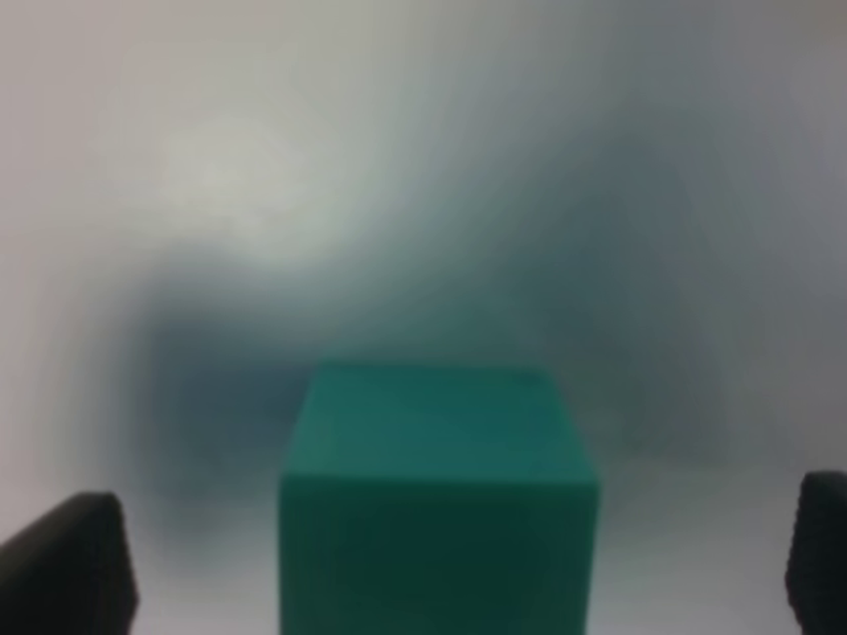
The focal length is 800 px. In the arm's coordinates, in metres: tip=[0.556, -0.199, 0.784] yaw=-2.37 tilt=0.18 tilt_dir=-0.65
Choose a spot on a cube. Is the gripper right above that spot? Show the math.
Cube: pixel (437, 491)
Spot straight below the gripper: (442, 519)
Offset right in the image: about -0.002 m
Offset up in the image: about 0.010 m
Image right, in the arm's axes = (cos(yaw), sin(yaw)) = (cos(-2.37), sin(-2.37)) = (-0.717, -0.697)
Image up, in the arm's axes = (-sin(yaw), cos(yaw)) = (0.697, -0.717)
Move = offset right * image right + offset up * image up = -0.002 * (-0.717, -0.697) + 0.010 * (0.697, -0.717) = (0.008, -0.006) m
New position = tip + move = (0.556, -0.199) + (0.008, -0.006) = (0.564, -0.205) m
Length of the move = sqrt(0.008^2 + (-0.006)^2) = 0.010 m
Lined up (within 0.02 m)? 0.010 < 0.02, so yes
